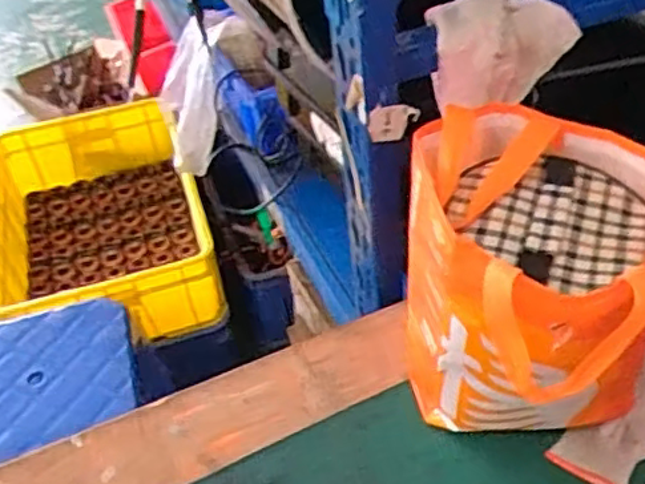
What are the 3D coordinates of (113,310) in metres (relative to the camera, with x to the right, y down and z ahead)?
(-0.336, 0.111, 1.226)

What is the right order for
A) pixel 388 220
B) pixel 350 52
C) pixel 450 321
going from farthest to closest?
pixel 388 220 → pixel 350 52 → pixel 450 321

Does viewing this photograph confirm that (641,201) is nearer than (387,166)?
Yes

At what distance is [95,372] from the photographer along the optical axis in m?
1.120

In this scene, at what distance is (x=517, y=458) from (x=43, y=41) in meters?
2.341

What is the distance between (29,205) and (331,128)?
3.254 feet

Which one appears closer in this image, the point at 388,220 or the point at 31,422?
the point at 388,220

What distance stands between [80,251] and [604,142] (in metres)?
1.266

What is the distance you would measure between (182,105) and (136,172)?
1.261 feet

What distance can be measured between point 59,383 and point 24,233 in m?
0.631

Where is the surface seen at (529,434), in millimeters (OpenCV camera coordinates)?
(199, 184, 706)

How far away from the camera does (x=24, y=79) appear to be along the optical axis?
1751mm

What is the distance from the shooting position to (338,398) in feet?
2.514

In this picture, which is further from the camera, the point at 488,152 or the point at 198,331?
the point at 198,331

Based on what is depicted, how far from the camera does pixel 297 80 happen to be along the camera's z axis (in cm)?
101.5

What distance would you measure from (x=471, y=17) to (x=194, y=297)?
88.2 cm

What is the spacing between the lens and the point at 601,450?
67.9 centimetres

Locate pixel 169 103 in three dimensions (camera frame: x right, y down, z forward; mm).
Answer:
(-307, -279, 1520)

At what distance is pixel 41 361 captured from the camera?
1140mm

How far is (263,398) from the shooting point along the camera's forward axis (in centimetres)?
77.0

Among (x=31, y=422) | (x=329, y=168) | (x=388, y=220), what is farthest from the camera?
(x=329, y=168)

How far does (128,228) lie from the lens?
5.527 feet

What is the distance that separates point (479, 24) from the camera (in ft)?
2.377
